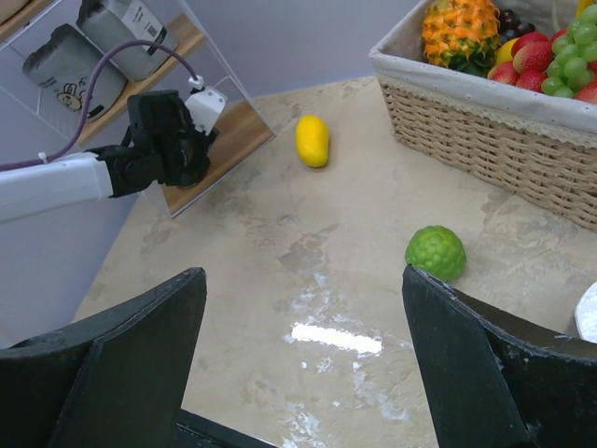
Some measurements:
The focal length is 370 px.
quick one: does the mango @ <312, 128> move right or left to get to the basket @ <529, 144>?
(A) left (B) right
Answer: B
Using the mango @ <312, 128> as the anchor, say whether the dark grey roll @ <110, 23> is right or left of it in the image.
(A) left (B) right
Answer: A
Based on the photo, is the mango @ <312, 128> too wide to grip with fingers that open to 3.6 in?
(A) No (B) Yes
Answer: A
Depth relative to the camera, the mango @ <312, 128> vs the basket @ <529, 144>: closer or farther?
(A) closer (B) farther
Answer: B
